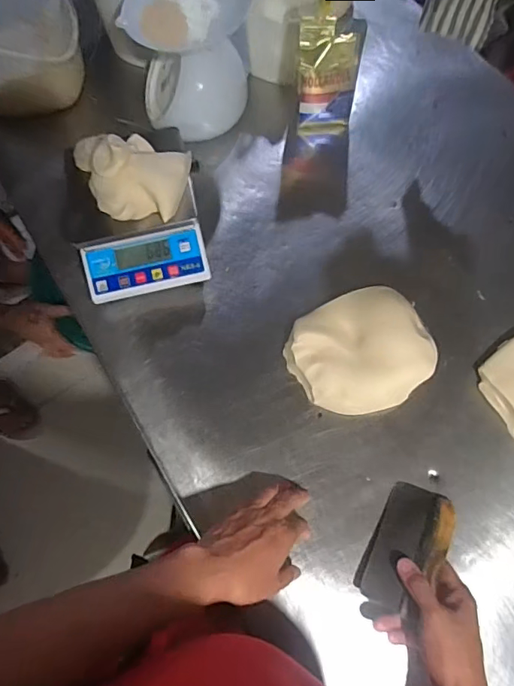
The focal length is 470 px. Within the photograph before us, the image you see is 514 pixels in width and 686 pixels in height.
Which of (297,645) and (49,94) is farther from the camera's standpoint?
(49,94)

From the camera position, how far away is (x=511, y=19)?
6.072 feet

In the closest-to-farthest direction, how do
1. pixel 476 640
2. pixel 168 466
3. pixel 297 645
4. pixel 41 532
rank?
pixel 476 640 < pixel 297 645 < pixel 168 466 < pixel 41 532

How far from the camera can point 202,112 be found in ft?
2.653

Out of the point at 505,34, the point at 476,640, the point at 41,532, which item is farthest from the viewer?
the point at 505,34

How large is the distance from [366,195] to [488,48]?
1.738 meters

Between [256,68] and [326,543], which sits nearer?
[326,543]

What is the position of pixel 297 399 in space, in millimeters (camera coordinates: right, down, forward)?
(56, 79, 664)

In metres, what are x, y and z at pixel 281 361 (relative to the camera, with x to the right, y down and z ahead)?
(0.035, 0.027, 0.688)

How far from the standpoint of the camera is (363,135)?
2.723 feet

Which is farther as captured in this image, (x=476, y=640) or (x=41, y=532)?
(x=41, y=532)

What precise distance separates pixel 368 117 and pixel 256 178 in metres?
0.239

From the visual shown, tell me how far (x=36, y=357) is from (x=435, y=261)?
125.0cm

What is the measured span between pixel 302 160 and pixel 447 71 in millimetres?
347

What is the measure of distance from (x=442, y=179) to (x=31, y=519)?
1467mm

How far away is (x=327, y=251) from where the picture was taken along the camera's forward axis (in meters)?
0.733

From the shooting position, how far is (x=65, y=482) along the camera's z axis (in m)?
1.527

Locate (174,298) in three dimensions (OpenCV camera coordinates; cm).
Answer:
(-12.3, -6.7, 70.9)

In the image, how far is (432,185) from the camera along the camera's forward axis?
2.574ft

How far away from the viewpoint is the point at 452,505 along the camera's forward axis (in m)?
0.582

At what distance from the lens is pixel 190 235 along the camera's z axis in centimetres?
68.0

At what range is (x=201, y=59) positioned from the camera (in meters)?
0.757

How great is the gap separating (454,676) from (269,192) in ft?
2.243
